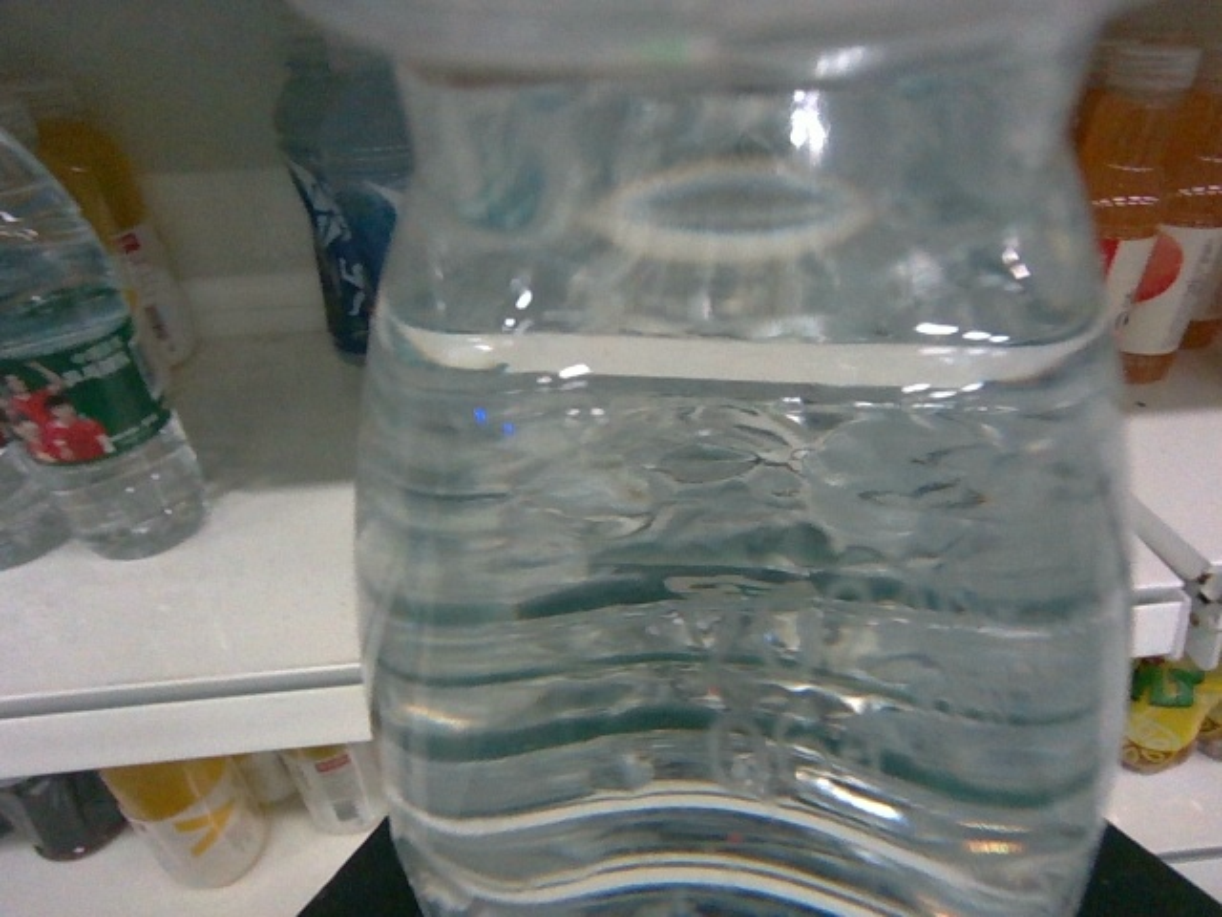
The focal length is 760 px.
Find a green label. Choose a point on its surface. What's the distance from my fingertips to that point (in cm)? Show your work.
Where the fingertips would meet: pixel (695, 645), depth ~ 10.1 cm
Green label: pixel (83, 402), depth ~ 32.3 cm
Forward = object depth - fingertip depth = 32.3 - 10.1 = 22.2 cm
Right of the fingertips ~ -24.4 cm
Down from the fingertips ~ -5.4 cm
Distance = sqrt(forward**2 + right**2 + down**2) = sqrt(22.2**2 + (-24.4)**2 + (-5.4)**2) = 33.4 cm
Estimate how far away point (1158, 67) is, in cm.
38.5
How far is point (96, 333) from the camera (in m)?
0.319
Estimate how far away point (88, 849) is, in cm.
54.7
